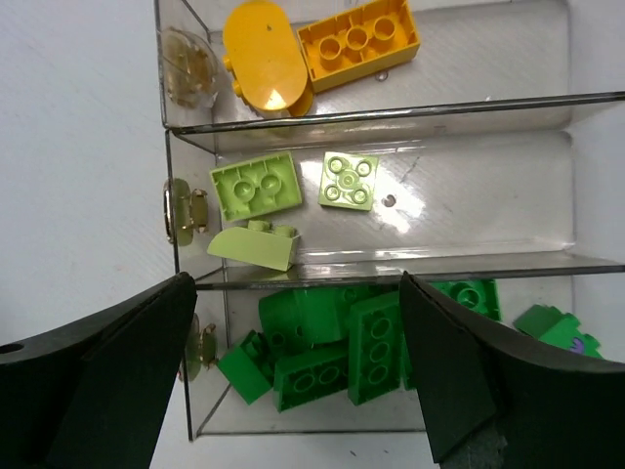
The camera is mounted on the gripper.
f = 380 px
<question>Camera distance of the point at (369,164) (centimetres)?</question>
<answer>22.0 cm from the camera.</answer>
<question>which one closer to camera, the point at (8,247) or the point at (509,256)?</question>
<answer>Should be the point at (509,256).</answer>
<question>Which is the more distant of the point at (468,358) and the point at (65,29)?</question>
<answer>The point at (65,29) is further away.</answer>
<question>does the point at (70,167) sit further than 34 cm away from the lens</question>
<answer>no</answer>
<question>Could you estimate how far the point at (43,270) is from the camera (centimetres)?</question>
<answer>Roughly 26.8 cm.</answer>
<question>So how far is the point at (65,29) from the point at (8,247) (centimetres)?</question>
<answer>Looks like 15.6 cm.</answer>
